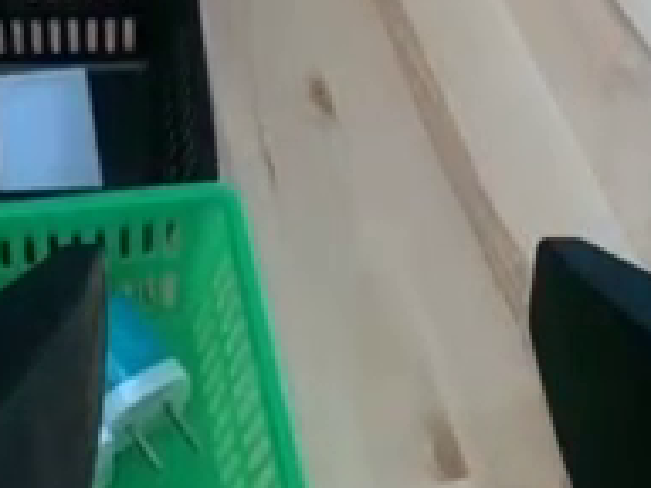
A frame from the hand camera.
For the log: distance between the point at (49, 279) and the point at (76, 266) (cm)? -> 0.4
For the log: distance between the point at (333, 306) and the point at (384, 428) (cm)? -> 4.5
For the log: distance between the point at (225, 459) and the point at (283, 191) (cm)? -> 10.9
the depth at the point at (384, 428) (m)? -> 0.356
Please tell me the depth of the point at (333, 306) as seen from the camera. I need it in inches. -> 14.8
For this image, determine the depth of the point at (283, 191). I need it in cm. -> 39.9
